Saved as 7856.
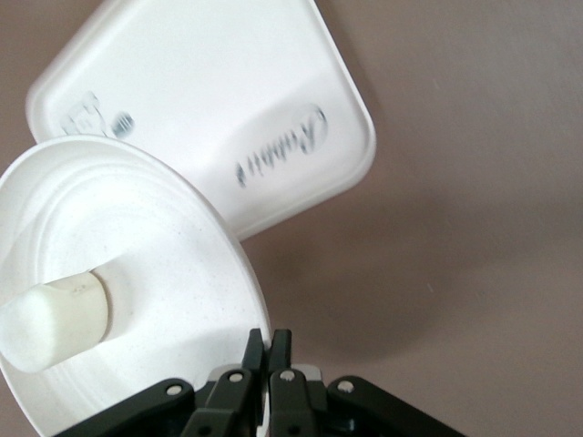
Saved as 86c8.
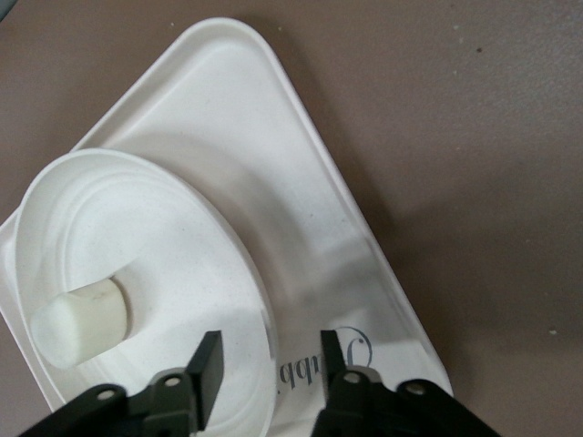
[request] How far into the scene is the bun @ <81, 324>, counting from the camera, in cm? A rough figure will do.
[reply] 19 centimeters
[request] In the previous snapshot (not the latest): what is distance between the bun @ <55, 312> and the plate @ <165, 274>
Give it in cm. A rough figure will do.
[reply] 5 centimeters
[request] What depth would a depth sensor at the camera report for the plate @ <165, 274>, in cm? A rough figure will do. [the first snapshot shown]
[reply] 18 centimeters
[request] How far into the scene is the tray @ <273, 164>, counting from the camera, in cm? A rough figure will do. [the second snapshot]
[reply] 17 centimeters
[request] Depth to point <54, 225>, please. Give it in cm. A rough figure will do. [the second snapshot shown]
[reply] 22 centimeters
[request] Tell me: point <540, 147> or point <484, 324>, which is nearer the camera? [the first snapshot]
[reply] Point <540, 147>
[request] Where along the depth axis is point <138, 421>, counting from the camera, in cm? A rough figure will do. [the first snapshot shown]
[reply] 10 centimeters
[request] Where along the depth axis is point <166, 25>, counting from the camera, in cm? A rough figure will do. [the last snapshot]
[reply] 18 centimeters
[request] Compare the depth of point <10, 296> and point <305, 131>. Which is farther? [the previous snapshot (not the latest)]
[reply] Point <305, 131>
